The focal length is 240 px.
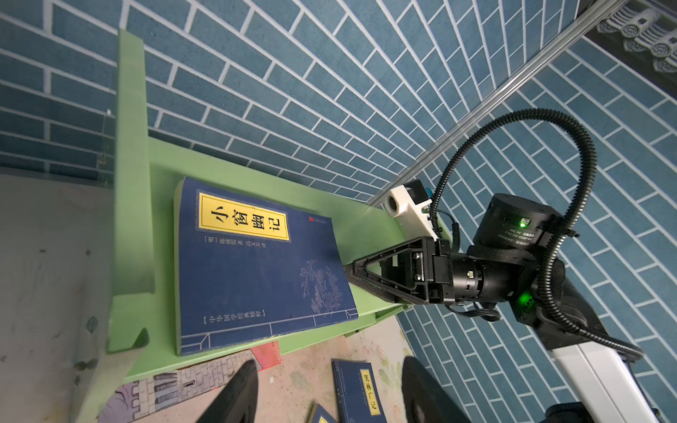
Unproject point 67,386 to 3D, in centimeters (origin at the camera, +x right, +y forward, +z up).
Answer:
(-32.8, 29.6, -18.0)

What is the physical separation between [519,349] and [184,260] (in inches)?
34.76

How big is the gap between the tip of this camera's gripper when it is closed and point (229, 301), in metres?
0.113

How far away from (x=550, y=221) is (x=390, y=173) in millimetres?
675

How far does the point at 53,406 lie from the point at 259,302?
1.041 ft

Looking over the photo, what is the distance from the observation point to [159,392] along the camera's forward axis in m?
0.248

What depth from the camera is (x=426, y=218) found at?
28.5 centimetres

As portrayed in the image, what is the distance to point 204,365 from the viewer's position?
28.7 cm

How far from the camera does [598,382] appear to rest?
247mm

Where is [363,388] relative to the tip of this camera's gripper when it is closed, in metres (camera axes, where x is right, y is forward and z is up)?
(0.085, 0.487, -0.309)

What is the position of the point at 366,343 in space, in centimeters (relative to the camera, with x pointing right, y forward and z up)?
(10.8, 69.3, -30.4)

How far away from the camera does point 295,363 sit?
51.5cm

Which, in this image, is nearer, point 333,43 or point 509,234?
point 509,234

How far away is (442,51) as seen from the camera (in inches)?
20.58

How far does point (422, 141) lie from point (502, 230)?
625mm

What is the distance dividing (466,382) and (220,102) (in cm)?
99.5

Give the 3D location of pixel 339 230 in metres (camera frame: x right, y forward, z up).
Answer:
(0.015, 0.365, 0.001)

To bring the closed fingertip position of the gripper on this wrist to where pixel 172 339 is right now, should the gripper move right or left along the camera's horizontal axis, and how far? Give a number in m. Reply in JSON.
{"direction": "left", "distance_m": 0.103}

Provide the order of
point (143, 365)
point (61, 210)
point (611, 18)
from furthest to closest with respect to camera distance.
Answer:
1. point (611, 18)
2. point (61, 210)
3. point (143, 365)

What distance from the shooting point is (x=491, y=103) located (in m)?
0.728

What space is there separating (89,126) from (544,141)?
1.021m

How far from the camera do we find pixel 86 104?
0.353m

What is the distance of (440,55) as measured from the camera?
529mm

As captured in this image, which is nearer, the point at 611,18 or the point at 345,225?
the point at 345,225

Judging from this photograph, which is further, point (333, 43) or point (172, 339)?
point (333, 43)

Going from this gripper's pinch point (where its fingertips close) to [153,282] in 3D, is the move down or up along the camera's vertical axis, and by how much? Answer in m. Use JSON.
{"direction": "up", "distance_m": 0.032}

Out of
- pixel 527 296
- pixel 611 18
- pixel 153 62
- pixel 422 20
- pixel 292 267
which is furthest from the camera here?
pixel 611 18
